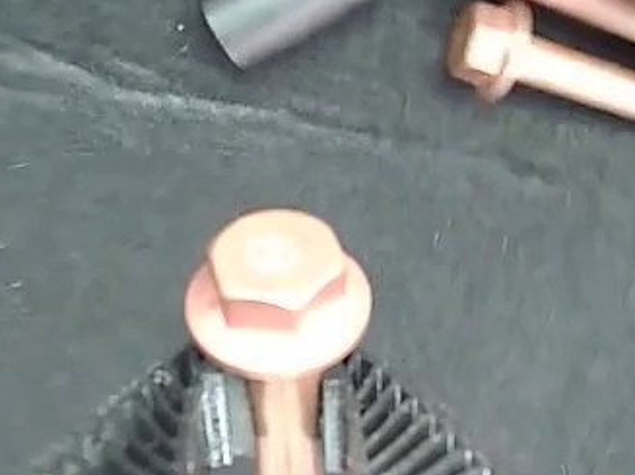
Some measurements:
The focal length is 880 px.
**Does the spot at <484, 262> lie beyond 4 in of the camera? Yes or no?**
Yes.

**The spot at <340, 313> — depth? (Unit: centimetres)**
11.0 cm.

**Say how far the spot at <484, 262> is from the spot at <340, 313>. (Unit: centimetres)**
8.7 cm.

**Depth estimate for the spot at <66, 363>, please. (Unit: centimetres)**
20.8 cm.

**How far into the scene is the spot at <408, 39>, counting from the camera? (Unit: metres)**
0.167 m.

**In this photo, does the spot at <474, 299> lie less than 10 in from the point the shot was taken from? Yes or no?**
Yes.

